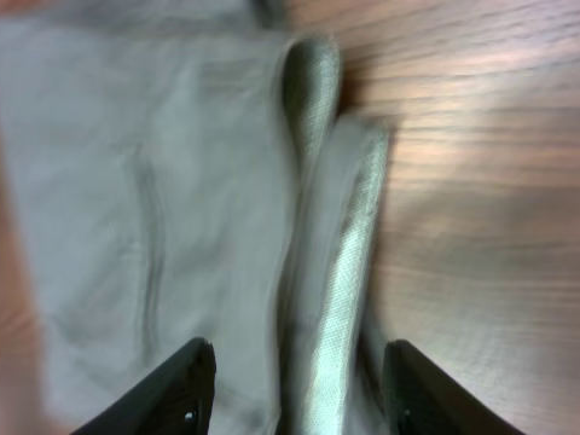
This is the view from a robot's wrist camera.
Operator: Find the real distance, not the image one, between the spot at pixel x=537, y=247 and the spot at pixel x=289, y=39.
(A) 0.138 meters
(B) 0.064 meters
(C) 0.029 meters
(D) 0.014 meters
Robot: A
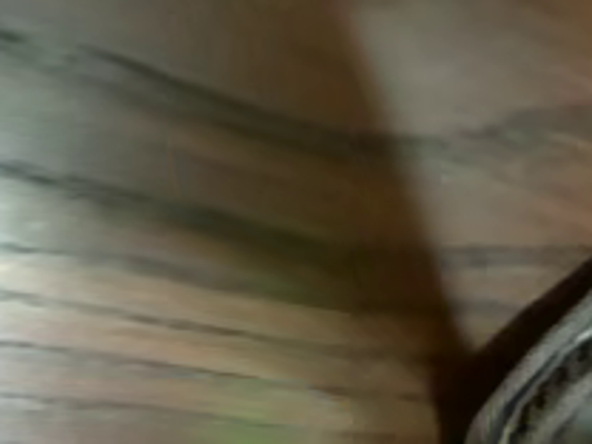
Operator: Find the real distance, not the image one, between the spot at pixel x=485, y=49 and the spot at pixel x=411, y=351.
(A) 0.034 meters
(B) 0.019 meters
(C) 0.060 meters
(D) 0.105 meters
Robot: A
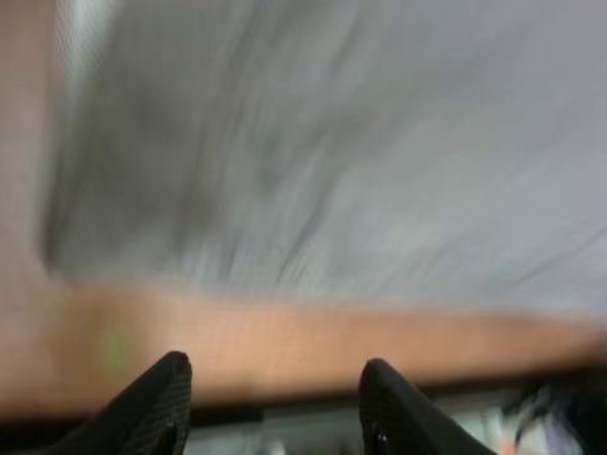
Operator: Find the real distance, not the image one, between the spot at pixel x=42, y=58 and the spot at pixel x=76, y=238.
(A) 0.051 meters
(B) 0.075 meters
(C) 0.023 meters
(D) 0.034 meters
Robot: B
